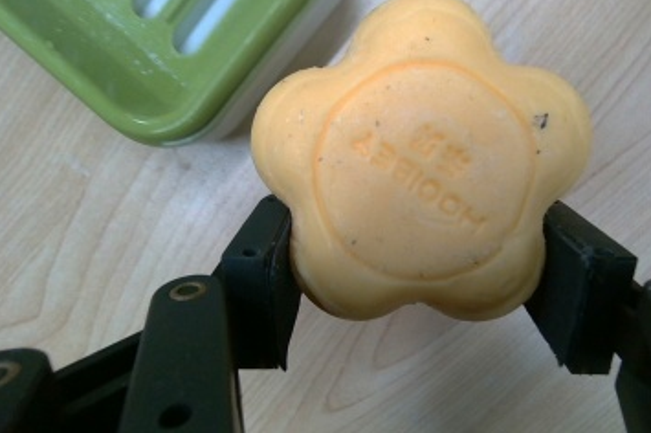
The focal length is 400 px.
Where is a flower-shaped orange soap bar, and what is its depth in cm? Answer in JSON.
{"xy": [422, 142], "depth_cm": 6.1}
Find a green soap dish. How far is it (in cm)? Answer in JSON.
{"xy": [171, 59], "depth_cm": 13.4}
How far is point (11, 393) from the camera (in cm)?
5.1
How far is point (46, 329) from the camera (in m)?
0.166
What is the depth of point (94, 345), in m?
0.166
